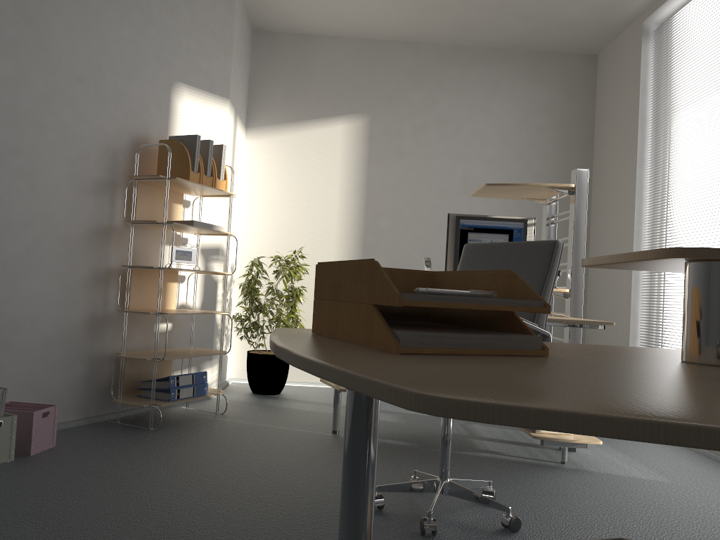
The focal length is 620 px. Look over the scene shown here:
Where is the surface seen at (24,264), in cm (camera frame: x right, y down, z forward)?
(-165, -3, 307)

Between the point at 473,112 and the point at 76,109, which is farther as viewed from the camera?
the point at 473,112

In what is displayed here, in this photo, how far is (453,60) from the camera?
17.6 feet

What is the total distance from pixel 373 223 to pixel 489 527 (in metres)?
3.38

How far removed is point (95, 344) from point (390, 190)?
275cm

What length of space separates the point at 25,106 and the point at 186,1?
1.48m

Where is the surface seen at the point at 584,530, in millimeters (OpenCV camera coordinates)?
(804, 932, 2232)

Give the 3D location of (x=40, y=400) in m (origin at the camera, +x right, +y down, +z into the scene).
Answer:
(-1.63, 0.66, 3.17)

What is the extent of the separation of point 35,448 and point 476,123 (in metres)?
4.11

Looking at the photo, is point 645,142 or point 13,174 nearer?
point 13,174

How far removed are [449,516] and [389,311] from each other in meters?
1.51

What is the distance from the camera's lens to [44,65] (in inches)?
123

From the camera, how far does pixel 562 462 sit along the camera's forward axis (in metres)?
3.15

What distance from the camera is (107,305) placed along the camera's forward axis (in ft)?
11.6

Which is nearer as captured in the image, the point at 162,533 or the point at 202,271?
the point at 162,533

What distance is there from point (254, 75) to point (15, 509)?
13.3 feet

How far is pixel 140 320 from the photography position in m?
3.78

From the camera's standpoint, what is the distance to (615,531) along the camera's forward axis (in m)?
2.24

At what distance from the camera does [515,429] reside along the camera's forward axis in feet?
12.8

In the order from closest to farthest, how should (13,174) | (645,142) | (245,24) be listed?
(13,174)
(645,142)
(245,24)

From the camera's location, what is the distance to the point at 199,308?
427 centimetres

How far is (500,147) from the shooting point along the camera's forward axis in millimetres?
5367

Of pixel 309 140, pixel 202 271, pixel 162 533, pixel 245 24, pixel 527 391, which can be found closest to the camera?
pixel 527 391
